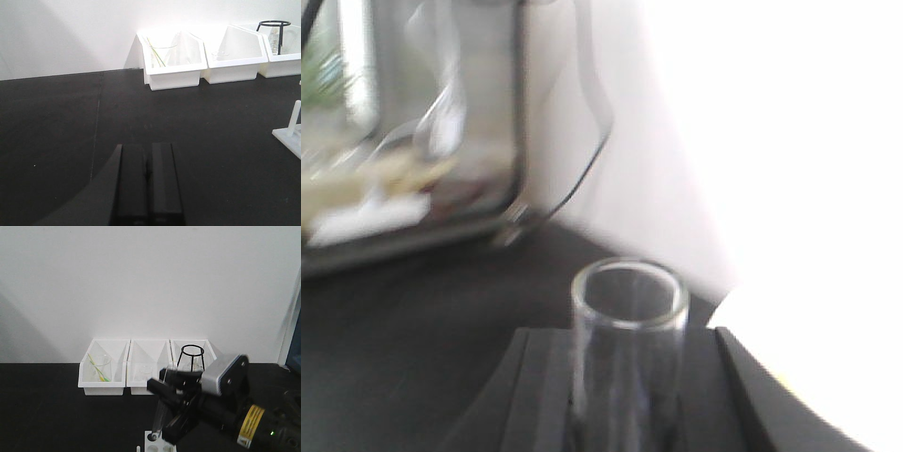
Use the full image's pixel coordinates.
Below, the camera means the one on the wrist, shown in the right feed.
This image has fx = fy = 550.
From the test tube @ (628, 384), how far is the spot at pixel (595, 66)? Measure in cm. Roughly 96.0 centimetres
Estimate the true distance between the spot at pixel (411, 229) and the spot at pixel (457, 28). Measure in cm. Roughly 32.7 centimetres
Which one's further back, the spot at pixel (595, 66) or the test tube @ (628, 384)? The spot at pixel (595, 66)
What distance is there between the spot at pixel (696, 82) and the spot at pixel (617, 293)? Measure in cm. Roughly 77.0 centimetres
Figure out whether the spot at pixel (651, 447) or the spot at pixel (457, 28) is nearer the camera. The spot at pixel (651, 447)
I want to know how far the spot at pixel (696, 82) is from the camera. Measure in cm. Roughly 82.3 centimetres
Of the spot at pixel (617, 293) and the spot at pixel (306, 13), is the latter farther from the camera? Yes
